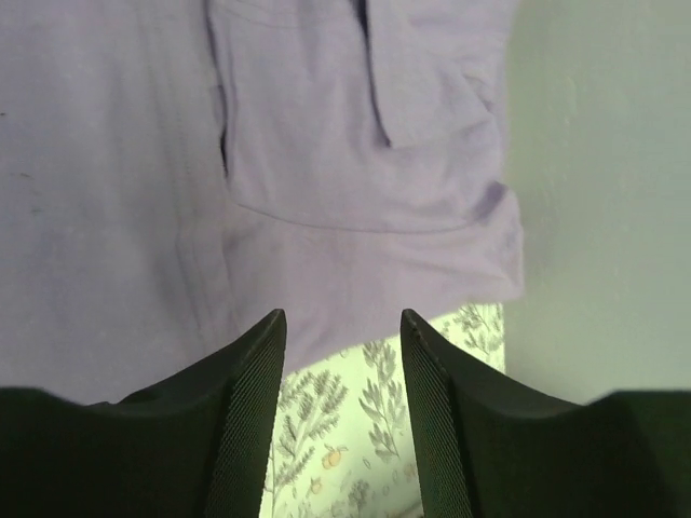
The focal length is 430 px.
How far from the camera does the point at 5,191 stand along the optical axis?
0.158 m

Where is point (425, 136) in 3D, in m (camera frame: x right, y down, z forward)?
(0.053, -0.085, 0.281)

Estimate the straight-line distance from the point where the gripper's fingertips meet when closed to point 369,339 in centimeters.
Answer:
12.9

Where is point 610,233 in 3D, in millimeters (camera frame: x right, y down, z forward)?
(187, -21, 297)

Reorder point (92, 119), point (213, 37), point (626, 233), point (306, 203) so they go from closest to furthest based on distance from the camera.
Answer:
point (92, 119) → point (213, 37) → point (306, 203) → point (626, 233)

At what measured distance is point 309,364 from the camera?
248mm

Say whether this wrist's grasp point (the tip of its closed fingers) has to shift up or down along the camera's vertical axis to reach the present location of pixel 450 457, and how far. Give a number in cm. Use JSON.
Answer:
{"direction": "down", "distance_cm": 1.7}

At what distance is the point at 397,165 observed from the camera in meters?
0.270

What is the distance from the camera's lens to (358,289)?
0.864 ft

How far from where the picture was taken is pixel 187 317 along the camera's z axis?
0.668 feet

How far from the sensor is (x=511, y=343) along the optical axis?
37.4 centimetres

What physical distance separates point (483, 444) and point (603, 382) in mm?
329

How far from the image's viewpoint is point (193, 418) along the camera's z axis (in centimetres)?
6.2

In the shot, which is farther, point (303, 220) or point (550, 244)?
point (550, 244)

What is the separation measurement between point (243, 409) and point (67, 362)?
0.129 m

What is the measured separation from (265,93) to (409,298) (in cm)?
15.9

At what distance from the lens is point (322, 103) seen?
233 mm

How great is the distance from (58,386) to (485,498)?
0.180m

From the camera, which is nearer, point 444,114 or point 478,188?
point 444,114

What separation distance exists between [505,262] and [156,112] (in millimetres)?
282

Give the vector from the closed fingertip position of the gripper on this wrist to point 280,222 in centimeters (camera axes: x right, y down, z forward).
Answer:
(-3.4, -4.1, 7.7)

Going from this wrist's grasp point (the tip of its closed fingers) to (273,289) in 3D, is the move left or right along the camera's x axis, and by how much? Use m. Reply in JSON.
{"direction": "left", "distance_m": 0.038}

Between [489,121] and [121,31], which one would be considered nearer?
[121,31]

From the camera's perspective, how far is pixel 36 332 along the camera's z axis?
0.168 m

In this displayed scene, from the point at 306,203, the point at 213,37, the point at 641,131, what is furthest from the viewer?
the point at 641,131

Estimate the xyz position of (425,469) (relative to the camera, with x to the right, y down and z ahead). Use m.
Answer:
(0.020, 0.050, 0.103)

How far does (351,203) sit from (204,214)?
87 mm
